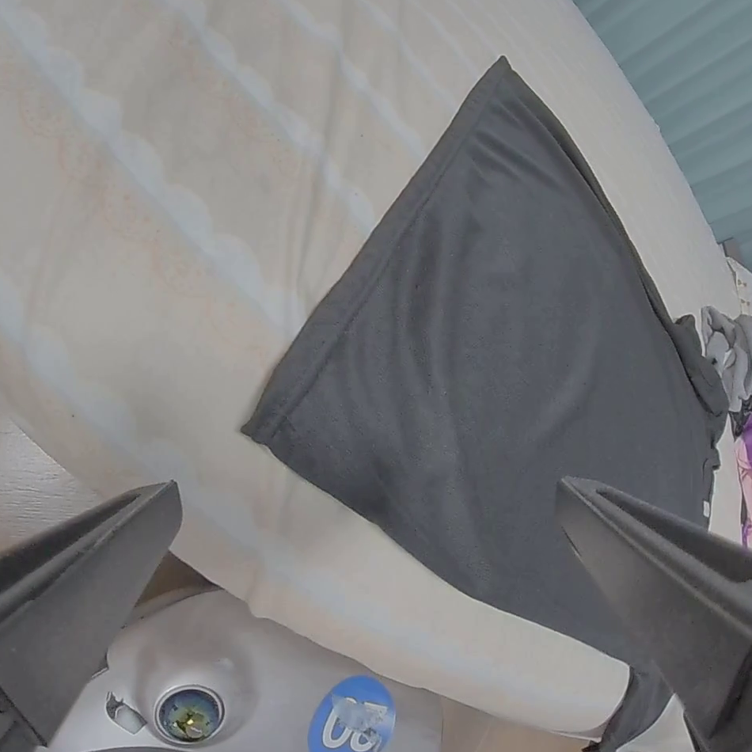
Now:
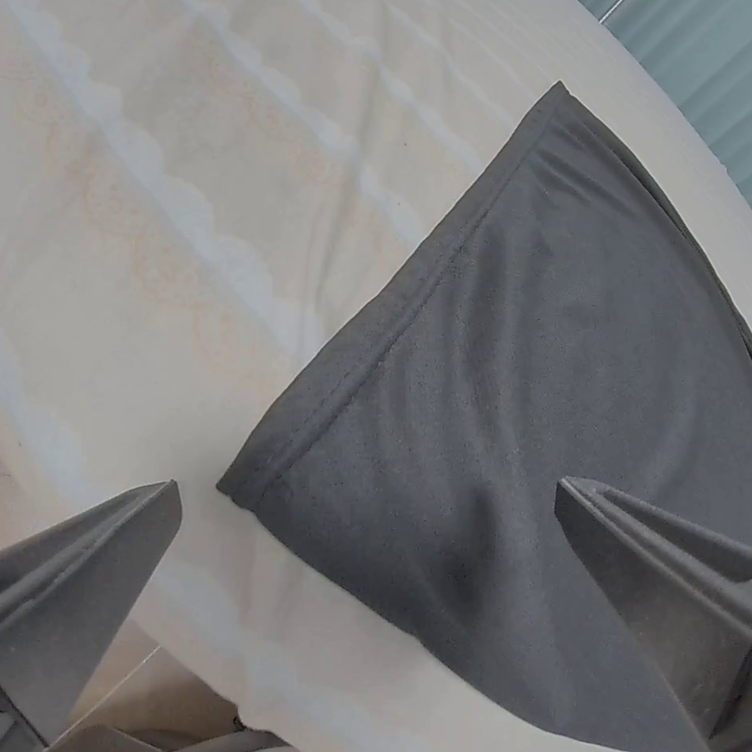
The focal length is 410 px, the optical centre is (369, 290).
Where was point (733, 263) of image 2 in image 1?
[650, 225]
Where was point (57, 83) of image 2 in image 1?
[56, 93]
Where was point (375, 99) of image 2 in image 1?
[336, 92]
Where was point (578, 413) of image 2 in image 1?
[494, 363]
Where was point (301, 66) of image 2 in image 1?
[272, 61]
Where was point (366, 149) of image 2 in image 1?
[330, 144]
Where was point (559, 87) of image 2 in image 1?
[501, 62]
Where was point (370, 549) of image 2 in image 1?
[345, 466]
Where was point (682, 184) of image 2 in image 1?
[610, 151]
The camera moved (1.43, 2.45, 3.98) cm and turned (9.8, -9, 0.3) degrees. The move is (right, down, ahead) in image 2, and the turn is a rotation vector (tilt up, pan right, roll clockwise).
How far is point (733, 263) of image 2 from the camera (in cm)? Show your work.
Match in image 1: (650, 225)
Lens distortion: too large to triangulate
Estimated depth ≈ 45.6 cm
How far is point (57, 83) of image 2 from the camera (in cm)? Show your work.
Match in image 1: (56, 93)
Lens distortion: too large to triangulate
Estimated depth ≈ 12.4 cm
